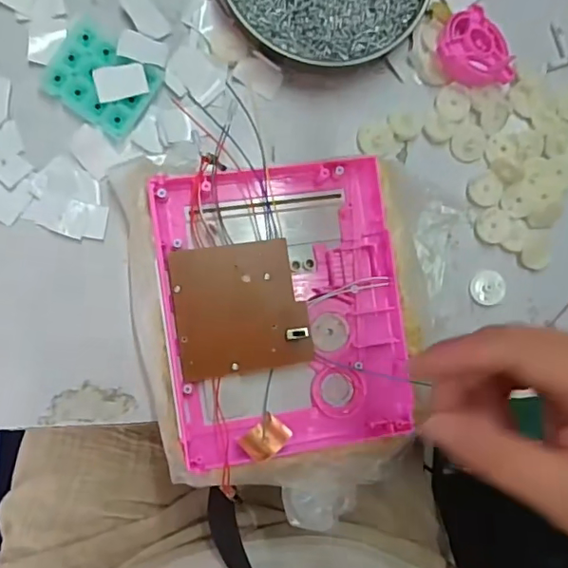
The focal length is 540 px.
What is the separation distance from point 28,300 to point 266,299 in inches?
5.76

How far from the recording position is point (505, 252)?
368mm

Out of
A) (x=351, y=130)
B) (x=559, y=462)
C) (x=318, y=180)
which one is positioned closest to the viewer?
(x=559, y=462)

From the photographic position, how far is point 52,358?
1.070ft

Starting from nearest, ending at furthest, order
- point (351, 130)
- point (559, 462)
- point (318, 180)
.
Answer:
point (559, 462) → point (318, 180) → point (351, 130)

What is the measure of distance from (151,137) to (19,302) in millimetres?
129

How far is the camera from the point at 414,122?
362 millimetres

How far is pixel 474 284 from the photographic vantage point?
0.365m

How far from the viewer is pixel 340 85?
361mm

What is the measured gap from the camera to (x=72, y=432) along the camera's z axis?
386 mm

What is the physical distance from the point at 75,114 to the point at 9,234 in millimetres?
82

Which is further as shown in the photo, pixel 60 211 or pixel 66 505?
pixel 66 505

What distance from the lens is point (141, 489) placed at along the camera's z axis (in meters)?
0.388

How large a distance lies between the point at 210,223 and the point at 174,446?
0.417 feet

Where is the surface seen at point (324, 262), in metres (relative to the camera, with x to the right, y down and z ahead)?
(0.024, -0.013, 0.319)

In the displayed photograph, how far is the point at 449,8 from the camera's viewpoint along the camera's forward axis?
1.200ft

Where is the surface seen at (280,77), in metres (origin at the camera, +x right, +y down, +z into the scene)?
(-0.002, -0.133, 0.352)

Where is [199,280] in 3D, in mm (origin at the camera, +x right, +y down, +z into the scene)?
(-47, -2, 303)

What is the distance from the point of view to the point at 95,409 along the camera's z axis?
1.071 ft

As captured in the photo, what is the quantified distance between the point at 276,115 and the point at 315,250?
9.7 centimetres

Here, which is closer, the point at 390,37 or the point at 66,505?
the point at 390,37

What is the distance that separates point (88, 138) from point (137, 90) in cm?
4.1
